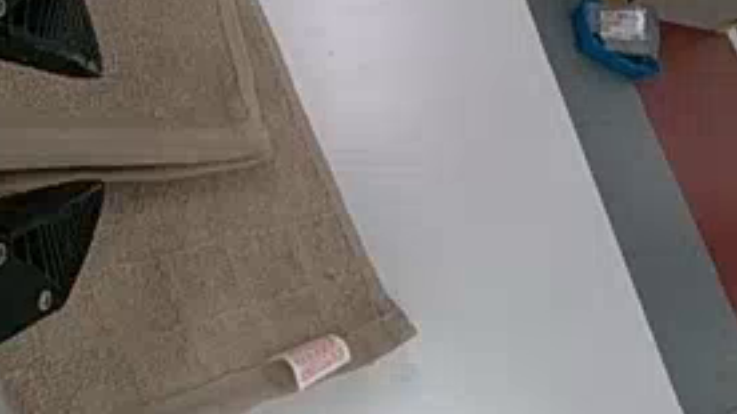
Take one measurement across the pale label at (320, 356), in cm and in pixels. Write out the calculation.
Real span ~ 2.4 cm
Endpoints: (293, 372), (344, 343)
Apparent span = sqrt((344 - 293)**2 + (372 - 343)**2) = 59 px
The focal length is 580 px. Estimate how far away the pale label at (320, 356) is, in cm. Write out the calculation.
Distance from the camera = focal length * real span / apparent span = 580 * 2.4 / 59 = 23.6 cm
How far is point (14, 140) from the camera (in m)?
0.233
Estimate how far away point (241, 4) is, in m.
0.327
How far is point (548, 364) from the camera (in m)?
0.313
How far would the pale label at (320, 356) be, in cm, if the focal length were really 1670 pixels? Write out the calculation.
Distance from the camera = focal length * real span / apparent span = 1670 * 2.4 / 59 = 67.9 cm
